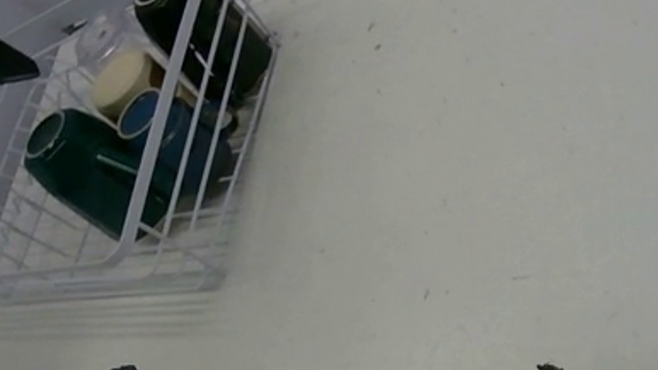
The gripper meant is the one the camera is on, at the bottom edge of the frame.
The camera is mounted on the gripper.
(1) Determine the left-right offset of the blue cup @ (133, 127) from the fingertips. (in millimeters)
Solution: It's 164 mm left.
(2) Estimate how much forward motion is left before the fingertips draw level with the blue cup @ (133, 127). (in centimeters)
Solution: 35.5 cm more.
